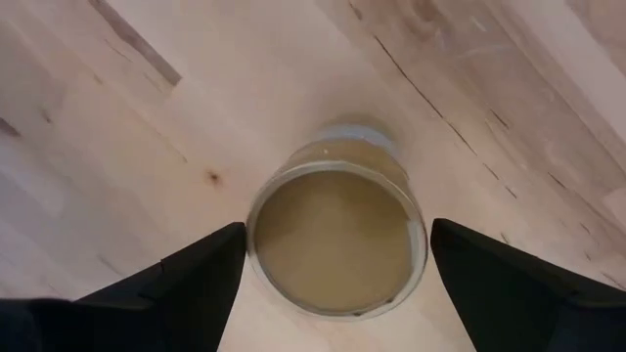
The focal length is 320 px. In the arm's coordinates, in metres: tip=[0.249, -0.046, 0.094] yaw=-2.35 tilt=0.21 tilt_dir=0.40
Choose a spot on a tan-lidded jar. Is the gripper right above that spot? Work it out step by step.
Tan-lidded jar: at (337, 249)
Where the gripper would land: (344, 234)
Offset right in the picture ≈ -0.002 m
Offset up in the picture ≈ -0.005 m
Picture right, in the arm's axes = (cos(yaw), sin(yaw)) = (cos(-2.35), sin(-2.35)) = (-0.703, -0.711)
Picture up, in the arm's axes = (-sin(yaw), cos(yaw)) = (0.711, -0.703)
Move = offset right × picture right + offset up × picture up = -0.002 × (-0.703, -0.711) + (-0.005) × (0.711, -0.703) = (-0.002, 0.005) m
New position = tip + move = (0.249, -0.046) + (-0.002, 0.005) = (0.247, -0.041) m
Distance to move = √((-0.002)² + 0.005²) = 0.005 m
Lined up (within 0.02 m)? 0.005 < 0.02, so yes
